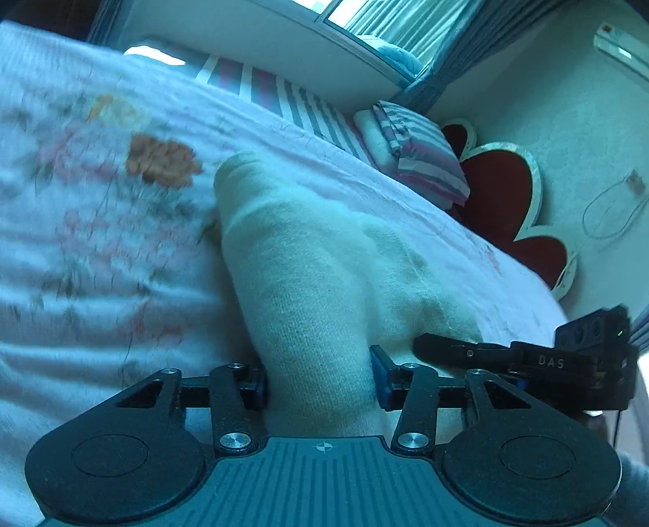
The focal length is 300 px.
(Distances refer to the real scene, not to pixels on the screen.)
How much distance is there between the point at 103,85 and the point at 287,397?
336 millimetres

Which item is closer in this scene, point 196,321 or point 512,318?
point 196,321

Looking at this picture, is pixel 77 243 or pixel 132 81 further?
pixel 132 81

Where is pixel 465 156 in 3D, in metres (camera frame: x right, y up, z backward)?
(0.927, 0.812, -1.724)

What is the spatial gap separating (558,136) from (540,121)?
0.589 ft

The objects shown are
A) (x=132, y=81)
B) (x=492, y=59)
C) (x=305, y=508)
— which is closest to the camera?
(x=305, y=508)

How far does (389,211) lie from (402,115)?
1428 millimetres

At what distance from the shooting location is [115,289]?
0.423 ft

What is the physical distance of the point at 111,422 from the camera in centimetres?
5.7

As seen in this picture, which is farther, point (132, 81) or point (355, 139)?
point (355, 139)

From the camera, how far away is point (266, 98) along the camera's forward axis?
4.141 feet

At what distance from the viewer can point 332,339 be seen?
124 mm

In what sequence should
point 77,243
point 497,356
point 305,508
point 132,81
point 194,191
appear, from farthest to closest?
point 132,81 > point 194,191 > point 497,356 > point 77,243 > point 305,508

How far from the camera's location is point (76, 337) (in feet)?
0.338

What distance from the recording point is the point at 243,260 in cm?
14.1

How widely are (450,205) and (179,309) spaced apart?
1654 mm

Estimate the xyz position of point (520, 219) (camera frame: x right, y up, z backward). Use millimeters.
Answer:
(1061, 327, -1379)

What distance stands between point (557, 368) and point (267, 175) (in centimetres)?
21.3

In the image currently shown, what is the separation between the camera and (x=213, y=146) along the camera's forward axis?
24.7cm

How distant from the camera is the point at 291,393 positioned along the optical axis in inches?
4.43

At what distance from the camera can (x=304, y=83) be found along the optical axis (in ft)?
5.114

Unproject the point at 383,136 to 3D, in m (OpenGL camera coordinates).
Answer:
(0.315, 0.766, -1.470)

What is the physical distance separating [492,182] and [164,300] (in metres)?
1.866
